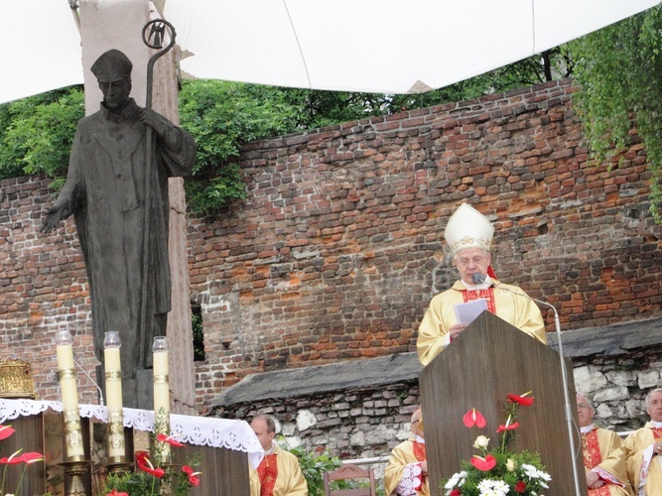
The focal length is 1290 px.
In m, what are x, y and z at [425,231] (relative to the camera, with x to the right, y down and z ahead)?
(1.00, -0.17, 13.72)

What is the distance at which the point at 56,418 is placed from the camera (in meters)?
4.03

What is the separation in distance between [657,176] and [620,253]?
2.97 ft

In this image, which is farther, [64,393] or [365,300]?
[365,300]

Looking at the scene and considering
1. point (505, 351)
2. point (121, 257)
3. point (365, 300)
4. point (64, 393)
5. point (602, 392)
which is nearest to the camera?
point (64, 393)

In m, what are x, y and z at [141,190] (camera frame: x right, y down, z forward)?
(-0.95, -0.29, 6.49)

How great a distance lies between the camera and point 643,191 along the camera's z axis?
500 inches

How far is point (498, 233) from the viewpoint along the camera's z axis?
1340 centimetres

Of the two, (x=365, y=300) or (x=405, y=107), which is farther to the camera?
(x=405, y=107)

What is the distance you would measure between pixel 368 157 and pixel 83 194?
7.71 meters

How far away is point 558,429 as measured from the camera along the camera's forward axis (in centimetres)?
521

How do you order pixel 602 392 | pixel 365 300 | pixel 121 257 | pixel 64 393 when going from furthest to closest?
1. pixel 365 300
2. pixel 602 392
3. pixel 121 257
4. pixel 64 393

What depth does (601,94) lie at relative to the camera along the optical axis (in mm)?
11714

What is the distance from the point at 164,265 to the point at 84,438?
2429 millimetres

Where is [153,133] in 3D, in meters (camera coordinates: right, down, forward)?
(-0.90, -0.58, 6.52)

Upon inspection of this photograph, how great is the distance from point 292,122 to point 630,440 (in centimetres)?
911

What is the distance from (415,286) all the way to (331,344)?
114 centimetres

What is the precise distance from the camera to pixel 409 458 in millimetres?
7886

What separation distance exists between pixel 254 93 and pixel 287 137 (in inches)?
107

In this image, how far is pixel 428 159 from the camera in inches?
543

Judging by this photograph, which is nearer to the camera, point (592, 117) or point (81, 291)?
point (592, 117)

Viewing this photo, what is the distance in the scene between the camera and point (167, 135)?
254 inches

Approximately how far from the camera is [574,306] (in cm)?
1291
